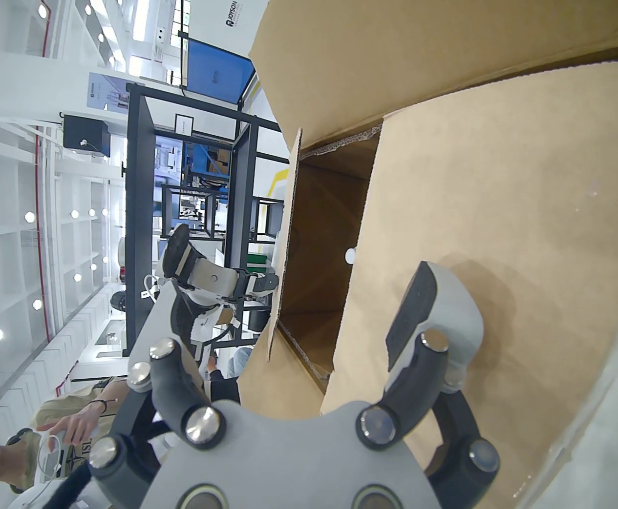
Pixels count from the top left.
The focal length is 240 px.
**Question:** Depth-wise, the point at x=405, y=207 or the point at x=274, y=8: which comes first?
1) the point at x=405, y=207 2) the point at x=274, y=8
**Answer:** 1)

**Question:** Tell me which of the point at x=208, y=275 and the point at x=132, y=237 sits nearer to the lens.
1) the point at x=208, y=275 2) the point at x=132, y=237
**Answer:** 1)

**Question:** Which is farther out, the point at x=339, y=209 or the point at x=138, y=245?
1) the point at x=339, y=209 2) the point at x=138, y=245
**Answer:** 2)

